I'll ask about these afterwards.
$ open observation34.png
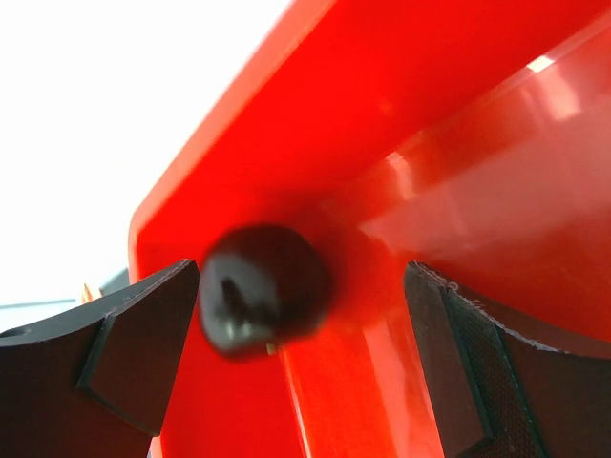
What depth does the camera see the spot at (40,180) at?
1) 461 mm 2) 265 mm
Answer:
2
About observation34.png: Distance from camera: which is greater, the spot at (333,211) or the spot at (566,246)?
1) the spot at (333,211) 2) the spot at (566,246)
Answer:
1
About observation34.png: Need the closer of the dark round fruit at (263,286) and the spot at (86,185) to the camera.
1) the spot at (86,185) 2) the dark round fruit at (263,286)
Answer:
2
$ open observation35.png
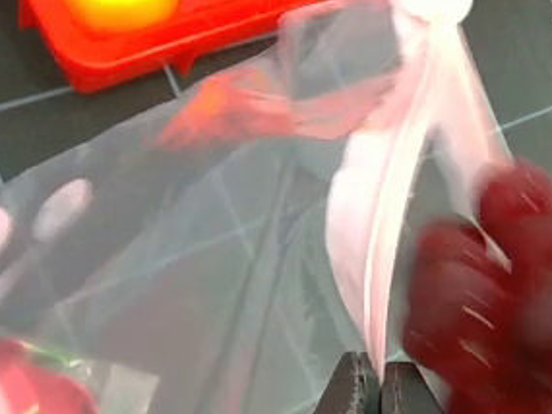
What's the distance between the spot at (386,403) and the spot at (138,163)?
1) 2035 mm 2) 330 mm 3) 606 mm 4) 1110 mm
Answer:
2
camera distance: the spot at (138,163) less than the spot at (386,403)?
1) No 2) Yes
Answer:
1
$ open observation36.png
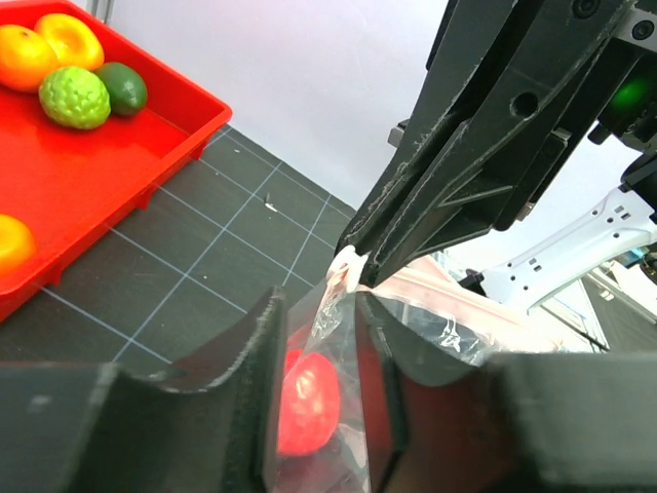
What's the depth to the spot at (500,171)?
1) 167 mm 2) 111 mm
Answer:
1
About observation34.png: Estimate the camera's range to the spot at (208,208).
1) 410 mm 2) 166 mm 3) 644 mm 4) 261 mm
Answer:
2
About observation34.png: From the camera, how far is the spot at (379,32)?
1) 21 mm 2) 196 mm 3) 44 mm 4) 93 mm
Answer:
4
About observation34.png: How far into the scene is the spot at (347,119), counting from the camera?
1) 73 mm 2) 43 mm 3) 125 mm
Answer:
3
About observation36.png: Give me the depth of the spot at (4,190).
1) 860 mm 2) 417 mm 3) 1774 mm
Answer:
2
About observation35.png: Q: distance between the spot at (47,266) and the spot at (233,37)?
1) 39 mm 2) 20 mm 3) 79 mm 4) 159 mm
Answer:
4
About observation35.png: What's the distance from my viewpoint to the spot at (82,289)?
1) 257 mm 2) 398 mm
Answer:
2
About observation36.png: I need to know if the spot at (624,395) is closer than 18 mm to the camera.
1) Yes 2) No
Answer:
2
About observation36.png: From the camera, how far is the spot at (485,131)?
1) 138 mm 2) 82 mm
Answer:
1
